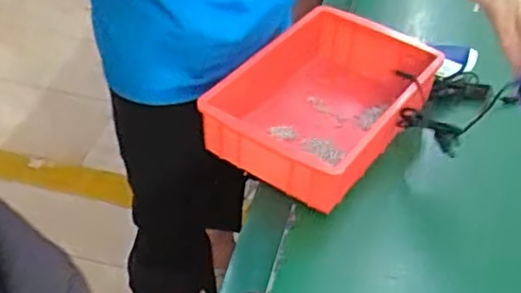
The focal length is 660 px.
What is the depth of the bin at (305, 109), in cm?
89.0
